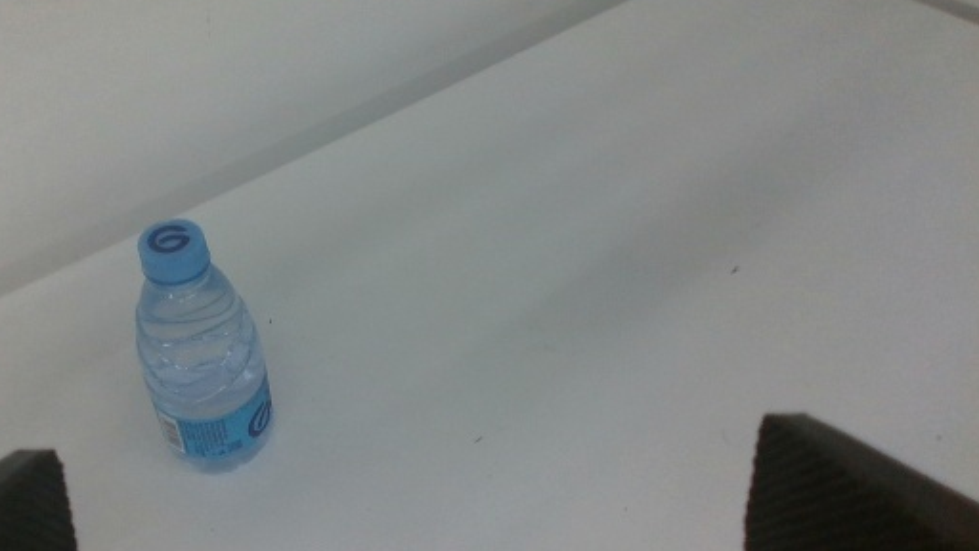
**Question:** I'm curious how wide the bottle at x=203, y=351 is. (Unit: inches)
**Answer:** 2.4 in

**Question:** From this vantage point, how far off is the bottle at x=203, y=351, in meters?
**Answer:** 0.428 m

